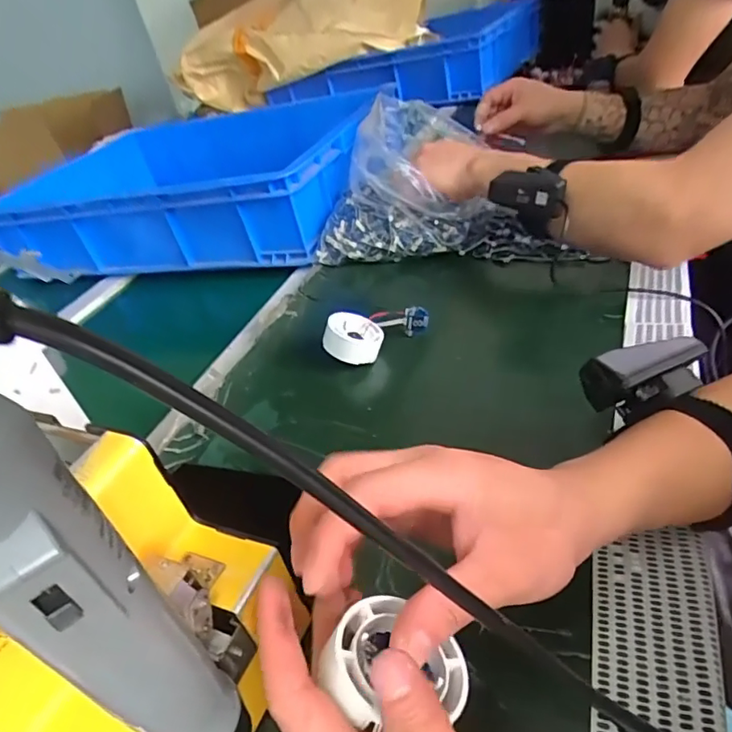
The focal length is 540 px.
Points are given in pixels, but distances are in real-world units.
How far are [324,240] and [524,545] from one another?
553mm

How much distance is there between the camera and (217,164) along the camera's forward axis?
1165 millimetres

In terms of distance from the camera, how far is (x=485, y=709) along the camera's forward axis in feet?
0.829

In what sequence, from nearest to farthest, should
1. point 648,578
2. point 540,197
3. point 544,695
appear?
point 544,695 < point 648,578 < point 540,197

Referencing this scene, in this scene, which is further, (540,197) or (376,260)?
(376,260)

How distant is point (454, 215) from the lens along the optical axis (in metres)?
0.671

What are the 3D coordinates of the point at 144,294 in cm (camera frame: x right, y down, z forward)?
(-34.9, -10.7, 86.8)

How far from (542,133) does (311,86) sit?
0.785 metres

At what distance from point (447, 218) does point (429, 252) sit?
0.147 ft

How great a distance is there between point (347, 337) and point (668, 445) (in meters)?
0.297

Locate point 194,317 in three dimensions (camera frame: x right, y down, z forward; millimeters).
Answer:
(-264, -69, 843)

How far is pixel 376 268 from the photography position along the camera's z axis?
0.696m

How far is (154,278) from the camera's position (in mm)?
843

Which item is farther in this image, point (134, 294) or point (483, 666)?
point (134, 294)

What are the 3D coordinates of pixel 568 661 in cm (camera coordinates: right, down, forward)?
(10.5, 15.5, 26.8)

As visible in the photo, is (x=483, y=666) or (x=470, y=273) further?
(x=470, y=273)

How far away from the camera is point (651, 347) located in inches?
12.73

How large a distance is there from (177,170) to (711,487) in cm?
114.5

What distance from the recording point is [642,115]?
2.592 ft

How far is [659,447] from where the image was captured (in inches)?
11.18

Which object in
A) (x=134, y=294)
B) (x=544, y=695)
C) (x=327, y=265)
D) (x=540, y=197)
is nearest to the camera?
(x=544, y=695)

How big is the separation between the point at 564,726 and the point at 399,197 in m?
0.574

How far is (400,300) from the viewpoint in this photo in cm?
65.1
